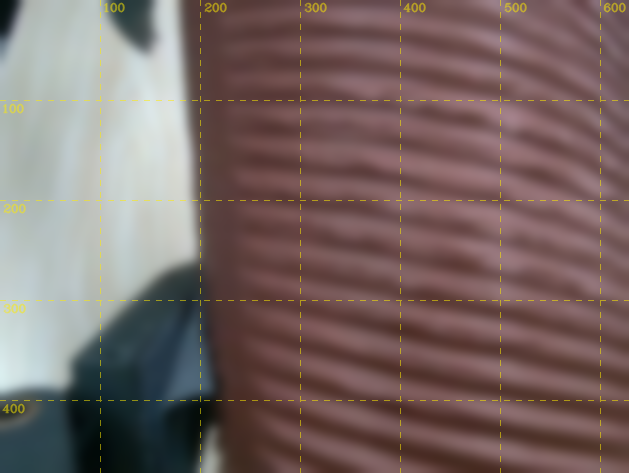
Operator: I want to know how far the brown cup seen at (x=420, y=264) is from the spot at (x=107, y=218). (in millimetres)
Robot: 201 millimetres
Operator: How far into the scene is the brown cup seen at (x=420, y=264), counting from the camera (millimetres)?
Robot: 55 millimetres
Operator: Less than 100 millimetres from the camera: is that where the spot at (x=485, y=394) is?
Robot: Yes
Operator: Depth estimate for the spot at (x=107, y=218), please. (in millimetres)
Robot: 230 millimetres
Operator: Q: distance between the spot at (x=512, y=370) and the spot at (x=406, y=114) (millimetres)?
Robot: 30 millimetres
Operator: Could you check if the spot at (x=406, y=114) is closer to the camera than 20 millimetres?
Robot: No
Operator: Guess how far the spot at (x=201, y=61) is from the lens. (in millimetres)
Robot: 71 millimetres
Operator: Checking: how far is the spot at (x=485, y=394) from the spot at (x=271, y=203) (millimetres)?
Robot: 31 millimetres
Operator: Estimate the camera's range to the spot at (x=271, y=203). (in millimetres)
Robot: 61 millimetres
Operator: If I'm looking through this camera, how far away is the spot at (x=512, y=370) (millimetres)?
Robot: 54 millimetres
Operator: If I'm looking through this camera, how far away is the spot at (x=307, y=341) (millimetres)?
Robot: 58 millimetres
